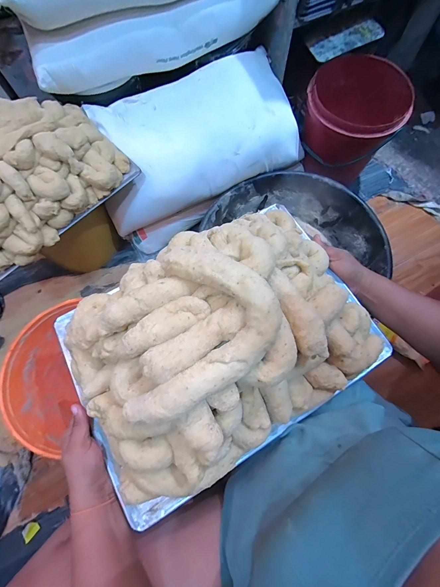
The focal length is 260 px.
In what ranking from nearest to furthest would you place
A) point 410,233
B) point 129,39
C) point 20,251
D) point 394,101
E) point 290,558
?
point 290,558 → point 20,251 → point 129,39 → point 394,101 → point 410,233

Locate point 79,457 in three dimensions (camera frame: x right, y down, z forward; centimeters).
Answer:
(-17.9, 20.8, 33.6)

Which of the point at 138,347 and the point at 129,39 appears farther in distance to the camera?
the point at 129,39

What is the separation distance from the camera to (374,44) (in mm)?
967

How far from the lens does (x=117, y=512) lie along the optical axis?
34.0cm

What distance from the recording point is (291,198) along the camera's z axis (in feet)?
3.06

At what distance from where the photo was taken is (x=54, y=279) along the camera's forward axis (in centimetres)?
94.7

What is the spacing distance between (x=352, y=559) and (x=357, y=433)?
6.38 inches

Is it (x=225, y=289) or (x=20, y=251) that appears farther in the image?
(x=20, y=251)

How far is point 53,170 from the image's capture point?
1.914 ft

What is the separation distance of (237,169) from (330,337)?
626mm

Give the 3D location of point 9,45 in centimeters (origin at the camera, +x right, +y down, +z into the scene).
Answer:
(-68.6, -80.6, 86.0)

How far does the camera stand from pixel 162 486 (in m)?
0.33

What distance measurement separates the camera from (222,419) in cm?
31.1

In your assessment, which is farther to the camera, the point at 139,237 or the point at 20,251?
the point at 139,237

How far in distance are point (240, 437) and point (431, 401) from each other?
76.8 centimetres

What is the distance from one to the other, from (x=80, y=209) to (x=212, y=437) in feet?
1.97

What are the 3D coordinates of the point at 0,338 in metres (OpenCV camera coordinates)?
(-0.711, 0.147, 0.856)

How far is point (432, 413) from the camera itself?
794mm

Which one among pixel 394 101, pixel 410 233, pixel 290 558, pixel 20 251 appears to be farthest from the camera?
pixel 410 233

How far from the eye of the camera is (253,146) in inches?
30.18

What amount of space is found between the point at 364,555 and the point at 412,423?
1.031 ft

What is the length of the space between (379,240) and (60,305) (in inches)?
33.23
